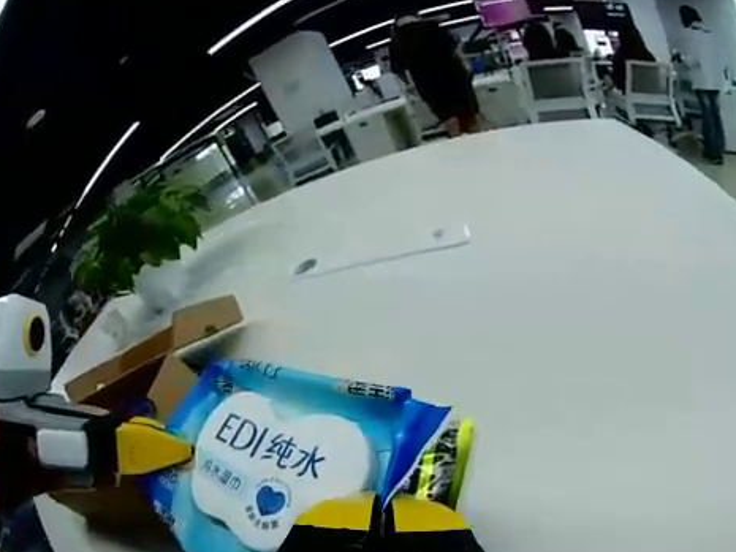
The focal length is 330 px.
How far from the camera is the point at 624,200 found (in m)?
0.345

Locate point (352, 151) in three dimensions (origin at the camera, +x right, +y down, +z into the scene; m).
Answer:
(-0.166, -1.305, 3.299)

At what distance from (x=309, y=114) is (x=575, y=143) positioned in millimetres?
5417

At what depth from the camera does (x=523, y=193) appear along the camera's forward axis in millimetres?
453

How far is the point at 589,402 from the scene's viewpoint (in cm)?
17.6

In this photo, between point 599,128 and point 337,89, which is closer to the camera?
point 599,128

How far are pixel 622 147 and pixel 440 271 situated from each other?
0.503 meters

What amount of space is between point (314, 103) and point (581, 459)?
19.443ft

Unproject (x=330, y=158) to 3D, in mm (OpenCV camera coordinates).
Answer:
(-373, -1171, 3163)

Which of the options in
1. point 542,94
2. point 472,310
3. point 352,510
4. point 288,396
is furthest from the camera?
point 542,94

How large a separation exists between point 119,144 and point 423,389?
618.3cm

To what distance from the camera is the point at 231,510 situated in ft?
0.373

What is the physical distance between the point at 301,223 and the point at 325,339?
43.9 centimetres

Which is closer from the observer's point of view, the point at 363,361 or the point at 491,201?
the point at 363,361

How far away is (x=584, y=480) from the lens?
0.137 meters

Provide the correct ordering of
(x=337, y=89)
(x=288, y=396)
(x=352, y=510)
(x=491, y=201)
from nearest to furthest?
1. (x=352, y=510)
2. (x=288, y=396)
3. (x=491, y=201)
4. (x=337, y=89)

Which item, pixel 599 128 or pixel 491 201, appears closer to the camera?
pixel 491 201

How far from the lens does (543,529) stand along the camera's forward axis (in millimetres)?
125

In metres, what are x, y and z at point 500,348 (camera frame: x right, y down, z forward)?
(0.106, 0.056, 0.248)

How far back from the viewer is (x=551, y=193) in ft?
1.390

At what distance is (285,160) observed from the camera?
322.3cm

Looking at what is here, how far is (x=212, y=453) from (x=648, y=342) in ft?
0.997

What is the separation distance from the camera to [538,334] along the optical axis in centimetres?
24.2
